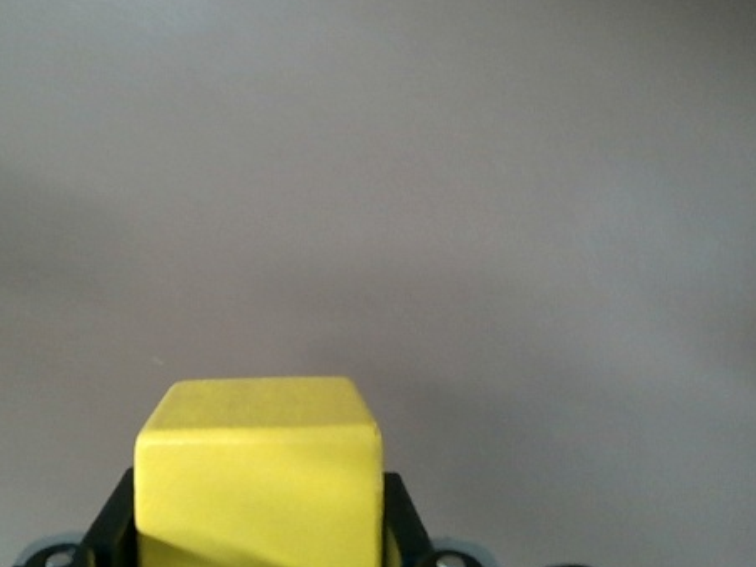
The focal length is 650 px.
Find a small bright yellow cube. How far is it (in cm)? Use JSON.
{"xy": [258, 519], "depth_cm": 13.6}
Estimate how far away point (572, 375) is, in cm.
37.7
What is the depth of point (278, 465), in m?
0.136
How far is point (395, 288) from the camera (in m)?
0.371
